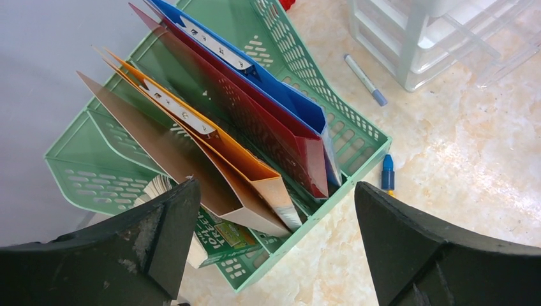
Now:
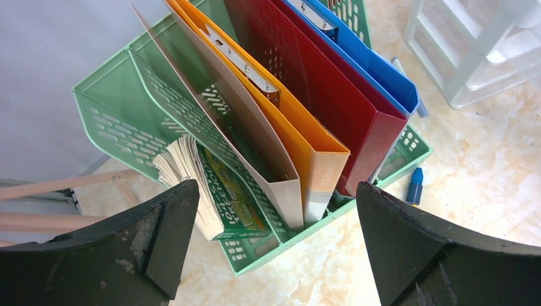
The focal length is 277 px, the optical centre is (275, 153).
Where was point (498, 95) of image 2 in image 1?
[447, 71]
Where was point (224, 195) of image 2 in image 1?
[207, 221]
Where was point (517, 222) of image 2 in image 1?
[486, 187]
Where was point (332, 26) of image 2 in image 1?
[248, 64]
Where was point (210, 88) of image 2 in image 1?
[175, 126]
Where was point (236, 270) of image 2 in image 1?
[235, 287]
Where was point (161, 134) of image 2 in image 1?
[141, 175]
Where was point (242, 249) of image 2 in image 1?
[241, 265]
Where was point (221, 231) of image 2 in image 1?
[206, 257]
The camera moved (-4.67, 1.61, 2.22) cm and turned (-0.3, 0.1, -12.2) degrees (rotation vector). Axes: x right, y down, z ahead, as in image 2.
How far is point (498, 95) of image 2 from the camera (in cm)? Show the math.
Match in image 1: (447, 71)
Lens distortion: small
Without the rotation = (447, 71) rotated by (0.3, -0.1, 12.2) degrees = (460, 108)
Shift in x = 460 - 498 = -38 px
Pixels from centre = 460 - 275 = 185 px
Depth = (focal length * move right - pixels from centre * move ahead) / shift = (277 * (-4.67) - 185 * 2.22) / (-38) = (-1293.59 - 410.7) / (-38) = -1704.29 / (-38) = 44.8 cm
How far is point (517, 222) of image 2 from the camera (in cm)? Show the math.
Match in image 1: (486, 187)
Lens distortion: small
Without the rotation = (486, 187) rotated by (0.3, -0.1, 12.2) degrees = (473, 229)
Shift in x = 473 - 517 = -44 px
Pixels from centre = 473 - 275 = 198 px
Depth = (focal length * move right - pixels from centre * move ahead) / shift = (277 * (-4.67) - 198 * 2.22) / (-44) = (-1293.59 - 439.56) / (-44) = -1733.15 / (-44) = 39.4 cm
